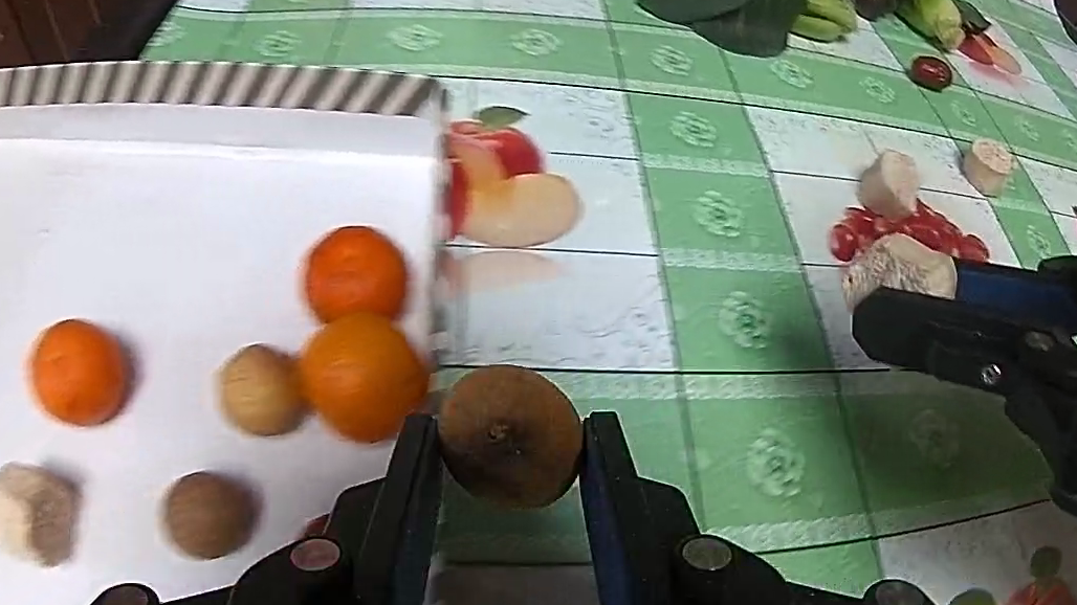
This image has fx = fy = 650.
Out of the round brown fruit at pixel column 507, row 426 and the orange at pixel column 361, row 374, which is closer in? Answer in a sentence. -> Of the round brown fruit at pixel column 507, row 426 and the orange at pixel column 361, row 374, the one in front from the camera's view is the round brown fruit.
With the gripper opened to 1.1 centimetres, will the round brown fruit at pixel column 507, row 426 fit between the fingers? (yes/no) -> no
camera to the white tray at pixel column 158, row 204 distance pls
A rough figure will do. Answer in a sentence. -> The camera sees the white tray at pixel column 158, row 204 at a depth of 21 centimetres.
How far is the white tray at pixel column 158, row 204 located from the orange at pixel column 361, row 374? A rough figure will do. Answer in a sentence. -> The distance of the white tray at pixel column 158, row 204 from the orange at pixel column 361, row 374 is about 12 centimetres.
